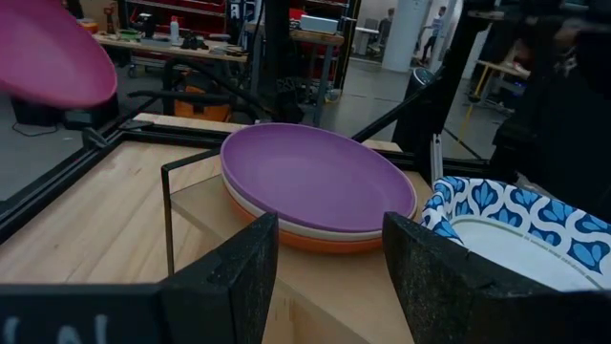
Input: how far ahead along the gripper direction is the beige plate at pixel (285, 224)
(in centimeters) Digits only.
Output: 11.6
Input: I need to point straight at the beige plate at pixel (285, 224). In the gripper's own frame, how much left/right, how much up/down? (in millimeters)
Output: left by 27 and down by 61
